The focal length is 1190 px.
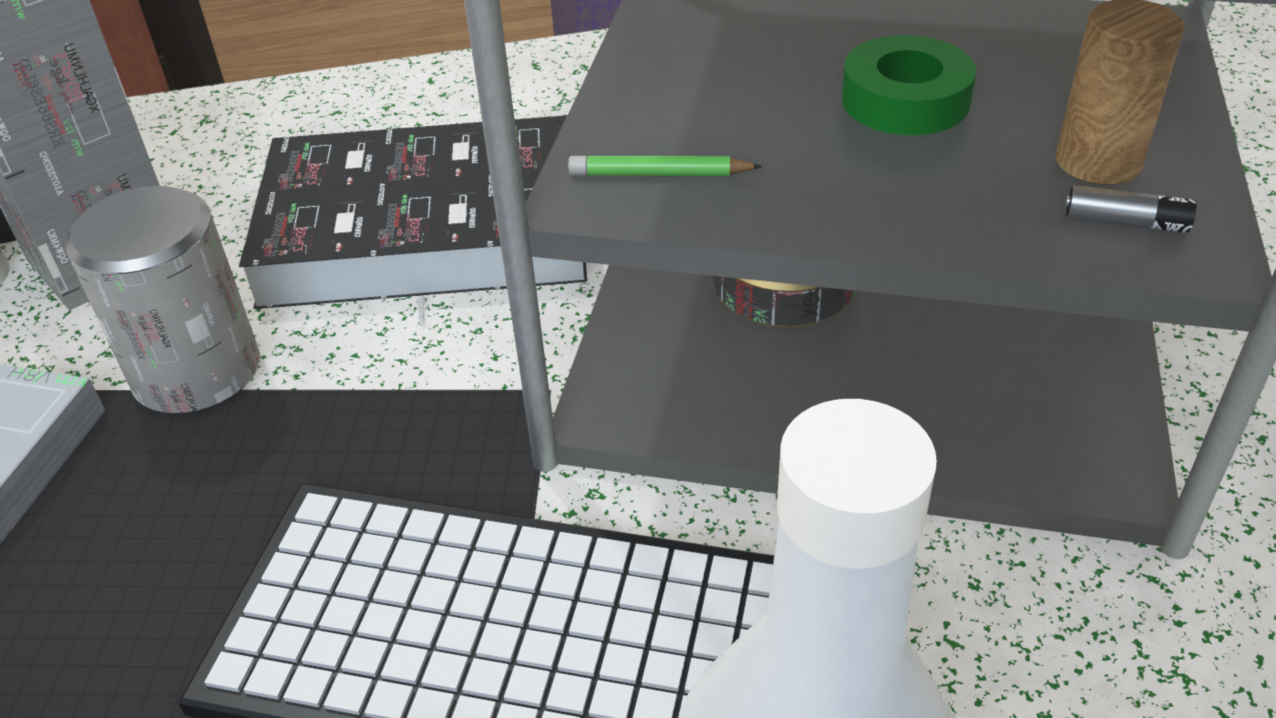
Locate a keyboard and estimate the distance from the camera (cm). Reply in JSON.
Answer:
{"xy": [470, 617], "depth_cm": 54.9}

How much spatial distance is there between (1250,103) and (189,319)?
29.19 inches

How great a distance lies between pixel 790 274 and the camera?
1.688 feet

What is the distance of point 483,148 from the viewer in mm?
800

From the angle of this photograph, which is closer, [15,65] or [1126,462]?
[1126,462]

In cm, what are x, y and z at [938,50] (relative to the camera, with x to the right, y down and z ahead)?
(14.9, -15.3, 59.2)

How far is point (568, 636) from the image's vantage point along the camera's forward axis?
21.26 inches

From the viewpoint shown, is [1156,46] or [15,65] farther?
[15,65]

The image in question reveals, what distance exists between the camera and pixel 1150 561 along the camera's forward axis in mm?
576

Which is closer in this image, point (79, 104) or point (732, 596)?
point (732, 596)

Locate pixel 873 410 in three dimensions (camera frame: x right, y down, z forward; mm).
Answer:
(48, 10, 241)

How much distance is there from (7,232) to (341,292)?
0.817ft

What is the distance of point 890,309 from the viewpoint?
69.3 centimetres

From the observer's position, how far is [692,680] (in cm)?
51.8

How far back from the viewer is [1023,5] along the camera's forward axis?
2.173 ft

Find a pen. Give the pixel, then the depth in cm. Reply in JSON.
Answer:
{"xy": [658, 166], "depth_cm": 54.9}

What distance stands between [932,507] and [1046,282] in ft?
0.50

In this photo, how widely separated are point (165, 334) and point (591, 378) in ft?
0.75

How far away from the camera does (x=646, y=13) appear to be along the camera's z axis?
2.208ft
